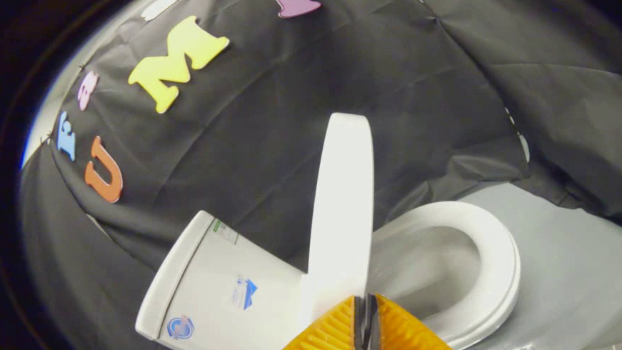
**Question:** Can you tell how far the toilet tank at [215, 289] is from the camera, in cm?
**Answer:** approximately 35.9 cm

**Question:** Check whether the spot at pixel [438, 255] lies at a greater depth than the spot at pixel [413, 146]. Reply YES or NO.
**Answer:** NO

**Question:** How far is the spot at pixel [538, 298] from where the picture was taken, in cm?
**Answer:** approximately 28.1 cm

